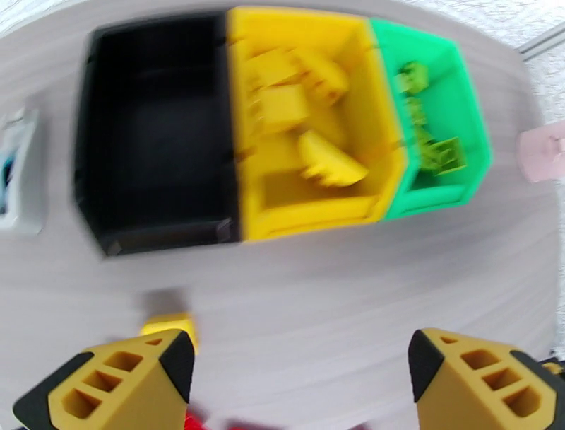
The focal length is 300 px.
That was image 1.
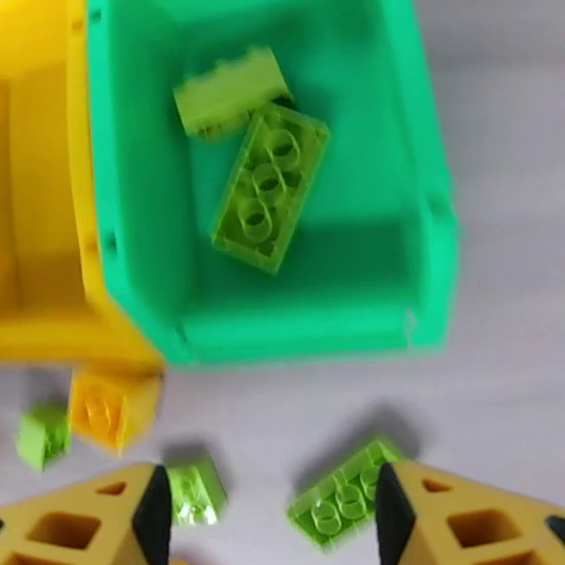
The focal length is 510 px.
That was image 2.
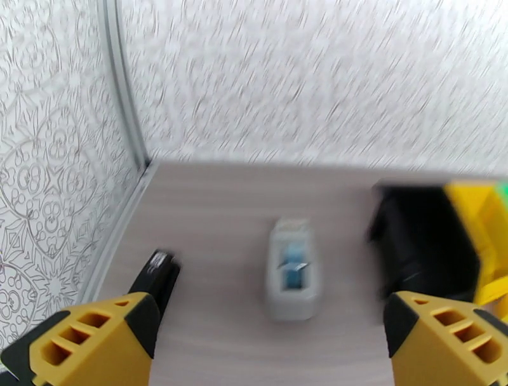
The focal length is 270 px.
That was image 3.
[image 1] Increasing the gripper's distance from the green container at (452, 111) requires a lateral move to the left.
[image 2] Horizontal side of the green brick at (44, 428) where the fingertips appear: right
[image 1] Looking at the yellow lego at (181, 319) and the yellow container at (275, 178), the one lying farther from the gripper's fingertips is the yellow container.
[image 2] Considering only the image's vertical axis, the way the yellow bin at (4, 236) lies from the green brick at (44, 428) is up.
